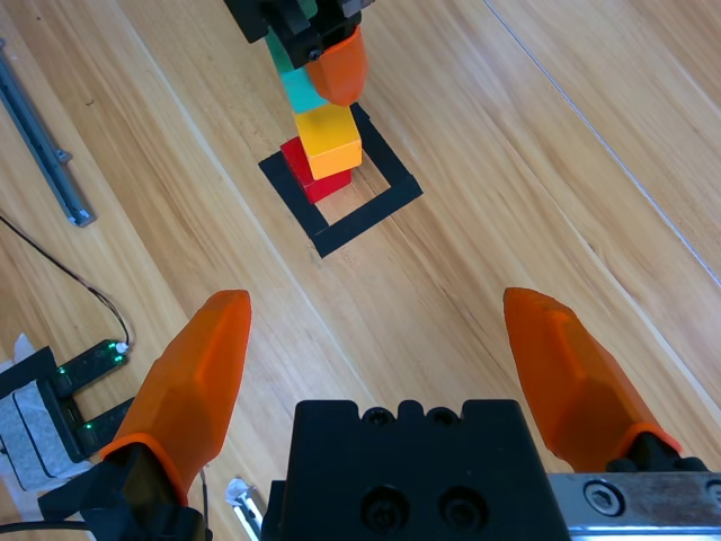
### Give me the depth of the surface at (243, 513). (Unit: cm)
32.4 centimeters

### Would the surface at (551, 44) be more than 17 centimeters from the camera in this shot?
Yes

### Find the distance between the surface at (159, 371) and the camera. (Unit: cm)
10.0 centimeters

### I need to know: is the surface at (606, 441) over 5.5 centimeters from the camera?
Yes

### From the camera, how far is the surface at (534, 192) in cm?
37.2 centimeters

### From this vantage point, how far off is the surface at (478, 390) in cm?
34.7 centimeters

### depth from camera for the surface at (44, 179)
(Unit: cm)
38.4 centimeters

